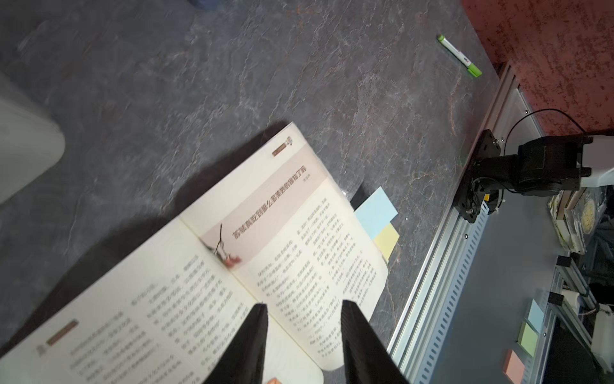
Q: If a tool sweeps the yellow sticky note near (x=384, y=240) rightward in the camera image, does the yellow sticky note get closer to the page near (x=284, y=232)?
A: No
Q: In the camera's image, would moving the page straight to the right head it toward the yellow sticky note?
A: Yes
